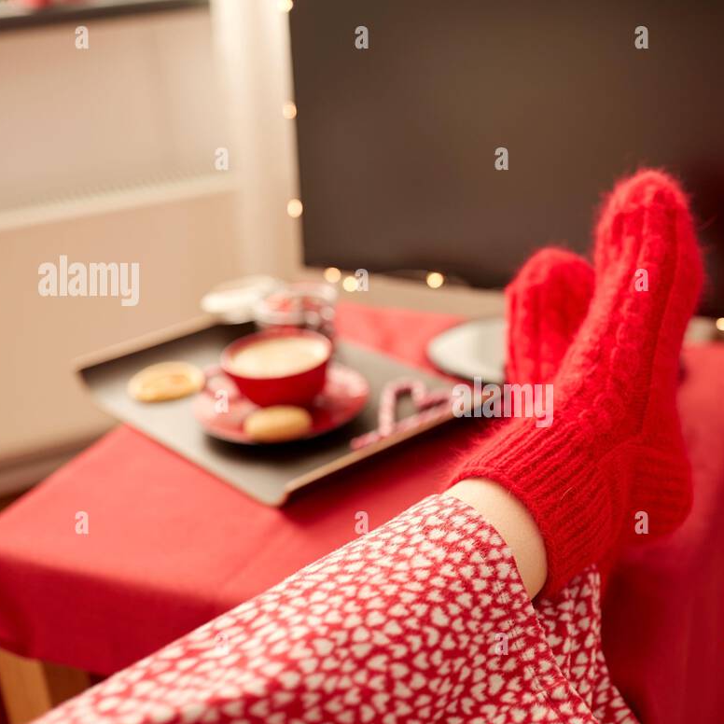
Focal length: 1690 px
dist the cookie @ [164, 382] to the red cup @ [280, 383]: 14 cm
dist the red knitted sock @ [612, 394] to the grey serving tray @ [234, 458]: 35 cm
dist the red saucer @ [240, 407] to the surface at [444, 605]: 46 cm
dist the surface at [337, 116] to the surface at [528, 668]: 67 cm
the cookie @ [164, 382] camera depth: 149 cm
